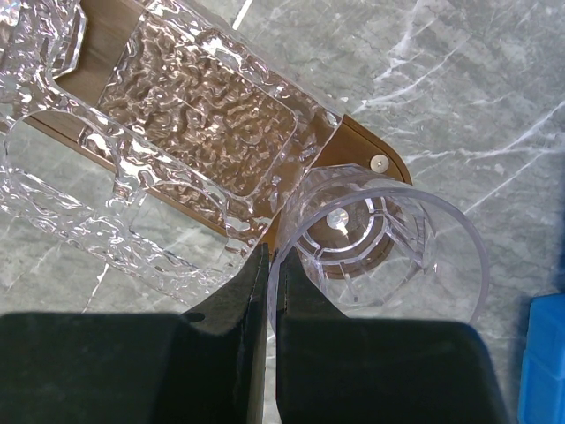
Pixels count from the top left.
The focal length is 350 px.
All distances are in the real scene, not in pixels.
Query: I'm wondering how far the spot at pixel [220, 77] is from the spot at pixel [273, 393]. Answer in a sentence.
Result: The estimated distance from the spot at pixel [220, 77] to the spot at pixel [273, 393] is 16.5 cm.
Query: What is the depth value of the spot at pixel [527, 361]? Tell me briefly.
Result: The spot at pixel [527, 361] sits 26.6 cm from the camera.
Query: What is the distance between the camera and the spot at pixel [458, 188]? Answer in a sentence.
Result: The picture puts the spot at pixel [458, 188] at a depth of 24.5 cm.
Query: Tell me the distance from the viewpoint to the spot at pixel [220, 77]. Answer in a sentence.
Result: As far as I can tell, the spot at pixel [220, 77] is 18.6 cm from the camera.
